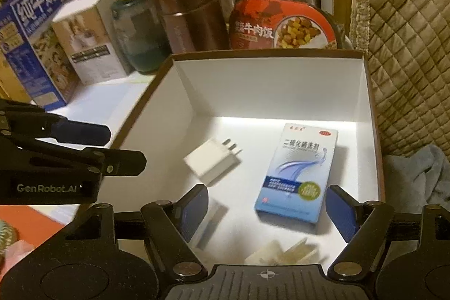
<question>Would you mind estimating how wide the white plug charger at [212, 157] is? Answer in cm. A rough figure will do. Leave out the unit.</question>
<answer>5</answer>
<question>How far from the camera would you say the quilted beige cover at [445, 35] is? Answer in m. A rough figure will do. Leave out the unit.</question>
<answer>0.40</answer>
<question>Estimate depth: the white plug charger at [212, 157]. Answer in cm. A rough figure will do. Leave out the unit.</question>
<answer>33</answer>
